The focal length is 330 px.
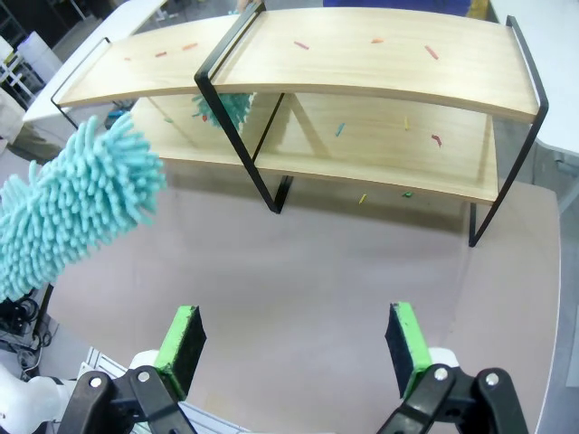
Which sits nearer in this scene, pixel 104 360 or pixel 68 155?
pixel 68 155

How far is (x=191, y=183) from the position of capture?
0.78 m

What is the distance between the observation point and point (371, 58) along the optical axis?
343mm

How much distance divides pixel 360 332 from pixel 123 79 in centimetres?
59.9

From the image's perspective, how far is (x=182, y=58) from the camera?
447 mm

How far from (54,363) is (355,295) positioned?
2.14 m

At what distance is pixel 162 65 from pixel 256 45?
0.16 metres

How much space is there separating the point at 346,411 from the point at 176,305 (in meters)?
0.39

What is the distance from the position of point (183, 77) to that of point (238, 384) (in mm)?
520

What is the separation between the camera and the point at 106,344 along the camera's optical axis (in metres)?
0.64

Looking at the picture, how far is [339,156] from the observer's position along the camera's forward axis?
20.06 inches

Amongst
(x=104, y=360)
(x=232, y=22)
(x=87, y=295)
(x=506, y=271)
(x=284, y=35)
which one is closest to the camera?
(x=284, y=35)

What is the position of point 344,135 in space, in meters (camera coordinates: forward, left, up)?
(0.528, -0.091, 0.147)

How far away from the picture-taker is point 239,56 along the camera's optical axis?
15.83 inches

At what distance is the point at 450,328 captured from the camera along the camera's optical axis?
497 mm

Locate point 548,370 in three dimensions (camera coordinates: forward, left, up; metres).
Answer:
(0.405, -0.460, -0.262)

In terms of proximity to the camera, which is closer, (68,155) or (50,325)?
(68,155)

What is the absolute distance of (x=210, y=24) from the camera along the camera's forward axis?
48.1 centimetres

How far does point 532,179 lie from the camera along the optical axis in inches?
55.87

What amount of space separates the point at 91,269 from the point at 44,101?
132.3 centimetres

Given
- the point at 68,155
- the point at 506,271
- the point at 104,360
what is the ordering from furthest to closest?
the point at 104,360, the point at 506,271, the point at 68,155

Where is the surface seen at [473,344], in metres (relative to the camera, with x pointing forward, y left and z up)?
(0.473, -0.315, -0.209)

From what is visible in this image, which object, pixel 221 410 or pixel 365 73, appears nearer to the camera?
pixel 365 73
